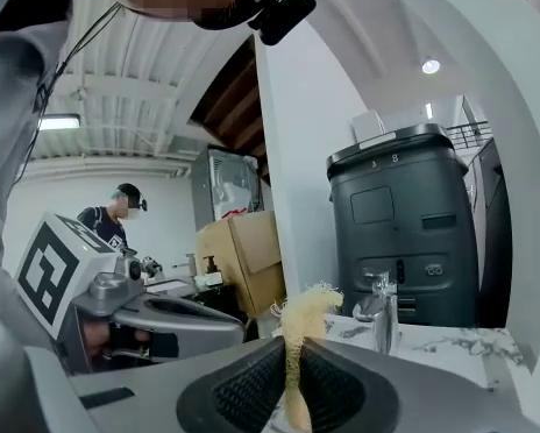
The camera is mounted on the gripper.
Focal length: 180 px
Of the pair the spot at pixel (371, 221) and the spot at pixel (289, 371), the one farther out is the spot at pixel (371, 221).
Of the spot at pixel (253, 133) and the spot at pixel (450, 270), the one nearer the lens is the spot at pixel (450, 270).
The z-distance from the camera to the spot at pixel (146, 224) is 2.9 m.
